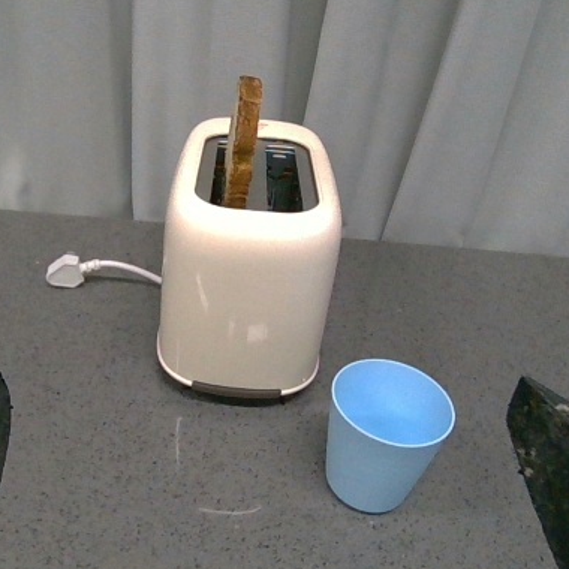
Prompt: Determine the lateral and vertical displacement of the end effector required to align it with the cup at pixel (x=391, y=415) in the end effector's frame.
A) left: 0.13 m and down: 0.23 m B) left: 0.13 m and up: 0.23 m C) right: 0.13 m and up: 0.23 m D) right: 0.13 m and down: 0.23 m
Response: D)

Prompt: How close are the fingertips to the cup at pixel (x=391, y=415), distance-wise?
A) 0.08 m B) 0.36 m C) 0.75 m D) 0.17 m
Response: B)

